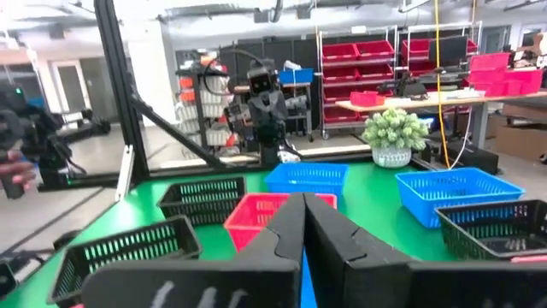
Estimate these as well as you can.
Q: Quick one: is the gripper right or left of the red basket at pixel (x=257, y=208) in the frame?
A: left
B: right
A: B
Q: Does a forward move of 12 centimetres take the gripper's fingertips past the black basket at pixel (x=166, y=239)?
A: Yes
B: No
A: B
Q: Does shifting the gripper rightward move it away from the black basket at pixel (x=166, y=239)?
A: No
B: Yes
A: B
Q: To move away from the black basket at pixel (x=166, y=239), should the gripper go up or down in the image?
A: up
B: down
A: A
